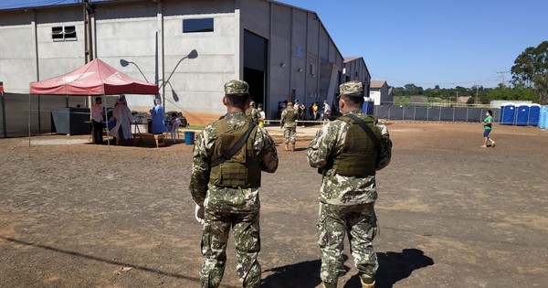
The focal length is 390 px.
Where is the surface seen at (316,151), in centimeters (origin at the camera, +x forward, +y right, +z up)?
(319, 35, -6)

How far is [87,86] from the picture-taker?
12.2 metres

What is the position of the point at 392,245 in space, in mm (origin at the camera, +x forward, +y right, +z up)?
(4605, 1412, -1210)

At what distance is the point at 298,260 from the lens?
13.5ft

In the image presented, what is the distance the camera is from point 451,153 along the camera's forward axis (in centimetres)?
1359

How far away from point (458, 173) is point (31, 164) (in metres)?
10.5

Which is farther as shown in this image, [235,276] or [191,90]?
[191,90]

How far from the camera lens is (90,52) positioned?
63.8ft

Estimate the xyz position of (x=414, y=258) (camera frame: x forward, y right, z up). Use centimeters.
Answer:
(422, 153, -125)

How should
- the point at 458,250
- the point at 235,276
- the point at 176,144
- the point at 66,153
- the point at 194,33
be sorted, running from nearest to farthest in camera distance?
the point at 235,276 → the point at 458,250 → the point at 66,153 → the point at 176,144 → the point at 194,33

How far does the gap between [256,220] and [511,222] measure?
4.38 metres

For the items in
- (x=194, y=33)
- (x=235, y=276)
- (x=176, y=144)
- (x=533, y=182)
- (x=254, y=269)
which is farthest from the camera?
(x=194, y=33)

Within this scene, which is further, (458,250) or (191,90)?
(191,90)

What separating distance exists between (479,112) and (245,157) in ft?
146

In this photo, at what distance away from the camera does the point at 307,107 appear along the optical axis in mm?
33188

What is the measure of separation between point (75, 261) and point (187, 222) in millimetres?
1590

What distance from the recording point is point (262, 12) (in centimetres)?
2395

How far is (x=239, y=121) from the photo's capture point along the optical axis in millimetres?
2930

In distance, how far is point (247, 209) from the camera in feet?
9.59

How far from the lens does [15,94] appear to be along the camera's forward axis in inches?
642

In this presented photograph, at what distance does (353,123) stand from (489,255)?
8.35 feet

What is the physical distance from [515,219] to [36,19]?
93.8 feet

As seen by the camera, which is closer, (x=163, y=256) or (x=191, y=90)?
(x=163, y=256)
